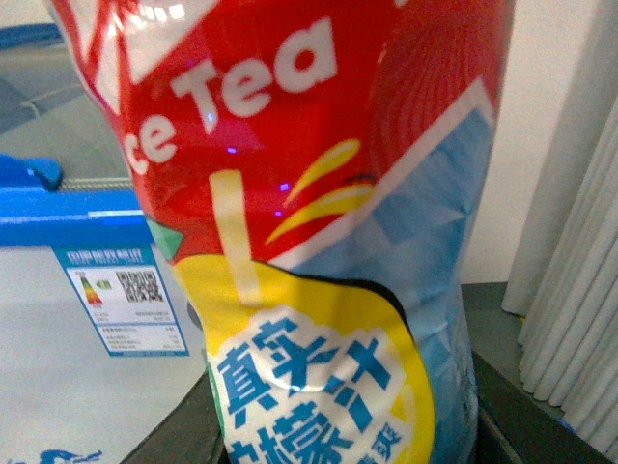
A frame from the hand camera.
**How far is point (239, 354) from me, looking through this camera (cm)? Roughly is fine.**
I'd say 6 centimetres.

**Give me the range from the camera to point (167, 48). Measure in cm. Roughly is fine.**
I'd say 5 centimetres.

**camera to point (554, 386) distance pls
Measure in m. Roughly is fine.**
Point (554, 386) sits about 0.79 metres away.

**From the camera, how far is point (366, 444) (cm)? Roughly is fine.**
Roughly 6 centimetres.

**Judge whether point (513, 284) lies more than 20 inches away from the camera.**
yes

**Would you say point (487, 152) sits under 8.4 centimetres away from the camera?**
yes

